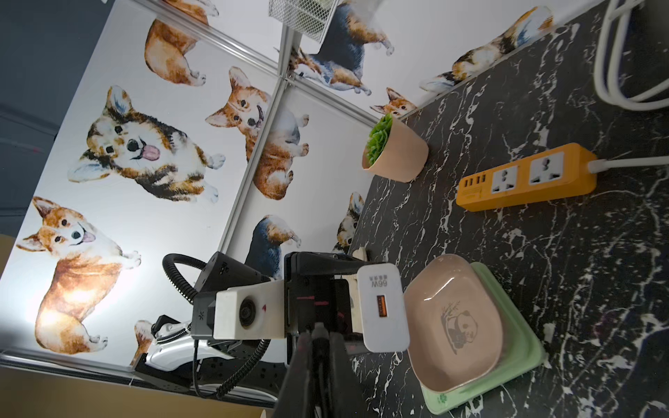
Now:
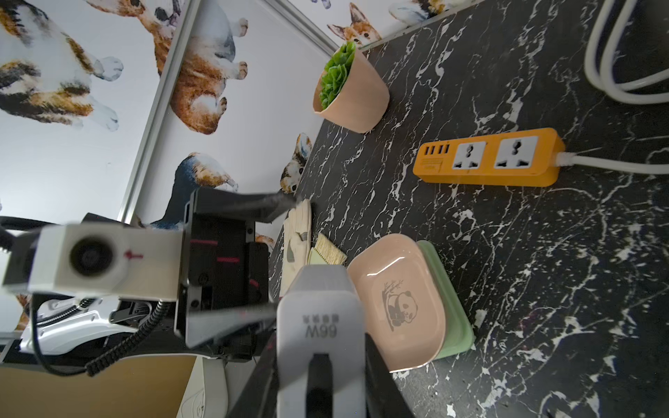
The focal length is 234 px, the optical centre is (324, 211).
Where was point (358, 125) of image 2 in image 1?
[403, 175]
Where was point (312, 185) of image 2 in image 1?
[366, 234]
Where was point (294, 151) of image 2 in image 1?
[348, 208]
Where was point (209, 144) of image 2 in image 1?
[279, 208]
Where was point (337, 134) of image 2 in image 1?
[386, 187]
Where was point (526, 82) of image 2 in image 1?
[548, 113]
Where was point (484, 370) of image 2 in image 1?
[565, 389]
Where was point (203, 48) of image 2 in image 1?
[277, 138]
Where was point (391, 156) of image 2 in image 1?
[436, 196]
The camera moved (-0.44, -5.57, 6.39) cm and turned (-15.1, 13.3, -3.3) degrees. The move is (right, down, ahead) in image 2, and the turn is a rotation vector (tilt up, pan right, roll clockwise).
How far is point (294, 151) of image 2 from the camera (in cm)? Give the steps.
In image 1: (348, 208)
Lens distortion: small
Corrected for the turn = (348, 208) rotated by (15.1, -13.3, 3.3) degrees = (295, 144)
Shift in y = 144 − 151 = -7 px, too small to triangulate
Depth ≈ 81.2 cm
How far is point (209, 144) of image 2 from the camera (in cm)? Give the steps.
In image 1: (279, 208)
Lens distortion: small
Corrected for the turn = (279, 208) rotated by (15.1, -13.3, 3.3) degrees = (217, 137)
Shift in x = 217 − 209 = 8 px, too small to triangulate
Depth ≈ 69.7 cm
